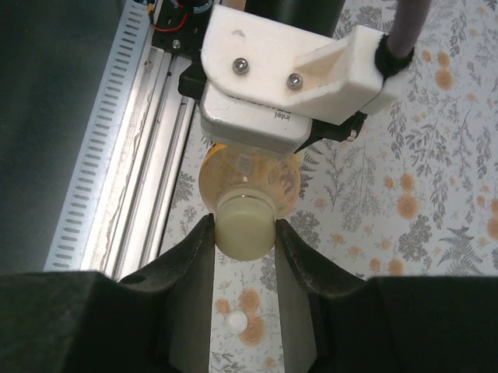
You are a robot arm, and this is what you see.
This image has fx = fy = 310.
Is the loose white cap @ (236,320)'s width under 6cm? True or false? true
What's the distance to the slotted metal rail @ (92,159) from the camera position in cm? around 40.8cm
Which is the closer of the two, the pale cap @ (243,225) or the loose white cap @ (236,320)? the pale cap
